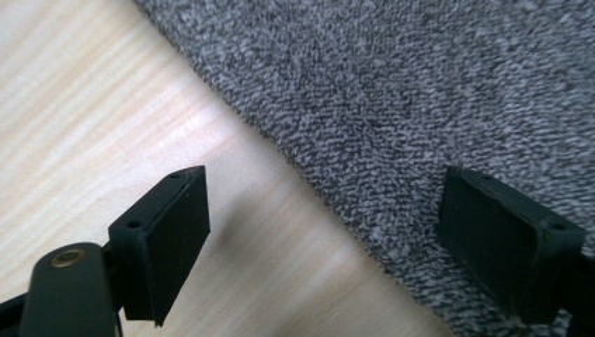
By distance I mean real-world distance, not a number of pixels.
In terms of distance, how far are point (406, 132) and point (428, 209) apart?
0.082ft

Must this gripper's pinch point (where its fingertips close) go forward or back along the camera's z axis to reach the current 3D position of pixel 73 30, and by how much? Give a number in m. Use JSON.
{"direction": "forward", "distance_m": 0.021}

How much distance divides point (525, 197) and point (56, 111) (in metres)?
0.165

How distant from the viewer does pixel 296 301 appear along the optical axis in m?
0.101

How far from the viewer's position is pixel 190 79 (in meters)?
0.124

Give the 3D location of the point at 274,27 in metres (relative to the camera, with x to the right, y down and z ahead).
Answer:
(-0.007, -0.048, 0.104)

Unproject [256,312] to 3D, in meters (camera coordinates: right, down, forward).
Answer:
(-0.013, 0.049, 0.102)

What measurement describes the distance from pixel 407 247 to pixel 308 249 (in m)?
0.034

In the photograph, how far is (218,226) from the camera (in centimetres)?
10.9

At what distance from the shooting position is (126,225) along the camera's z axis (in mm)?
62

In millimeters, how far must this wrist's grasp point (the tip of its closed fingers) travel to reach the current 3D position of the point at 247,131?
36

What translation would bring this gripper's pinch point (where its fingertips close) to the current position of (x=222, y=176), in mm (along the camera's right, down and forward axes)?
(-38, -4, 1)

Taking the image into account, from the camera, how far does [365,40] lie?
0.341ft

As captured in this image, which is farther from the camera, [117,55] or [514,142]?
[117,55]

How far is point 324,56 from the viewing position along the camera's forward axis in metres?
0.102

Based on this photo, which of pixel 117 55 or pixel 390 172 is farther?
pixel 117 55

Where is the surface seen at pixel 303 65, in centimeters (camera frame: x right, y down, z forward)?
(0.3, -3.4, 10.0)

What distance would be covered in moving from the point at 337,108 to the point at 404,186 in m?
0.032

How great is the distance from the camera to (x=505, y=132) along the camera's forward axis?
3.75 inches

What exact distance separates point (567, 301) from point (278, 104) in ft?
0.273

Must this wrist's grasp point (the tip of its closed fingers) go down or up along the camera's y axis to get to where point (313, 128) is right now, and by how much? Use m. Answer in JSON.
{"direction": "up", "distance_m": 0.019}

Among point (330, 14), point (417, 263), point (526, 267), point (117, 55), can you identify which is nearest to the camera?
point (526, 267)

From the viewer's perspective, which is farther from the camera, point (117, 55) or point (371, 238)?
point (117, 55)

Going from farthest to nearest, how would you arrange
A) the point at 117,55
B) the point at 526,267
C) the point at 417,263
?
1. the point at 117,55
2. the point at 417,263
3. the point at 526,267

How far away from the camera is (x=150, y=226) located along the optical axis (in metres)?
0.063

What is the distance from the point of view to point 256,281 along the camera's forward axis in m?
0.104

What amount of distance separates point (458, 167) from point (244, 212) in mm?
72
